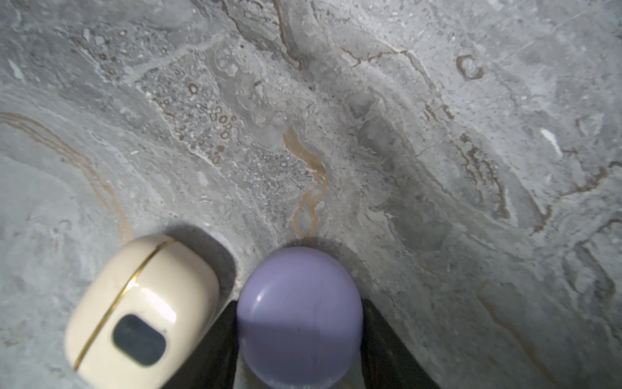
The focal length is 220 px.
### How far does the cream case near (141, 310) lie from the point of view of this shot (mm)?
77 mm

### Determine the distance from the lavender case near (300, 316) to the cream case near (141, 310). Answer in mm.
57 mm

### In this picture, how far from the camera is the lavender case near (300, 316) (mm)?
78 mm

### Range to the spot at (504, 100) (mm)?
106 mm

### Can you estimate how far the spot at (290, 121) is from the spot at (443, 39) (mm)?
86 mm

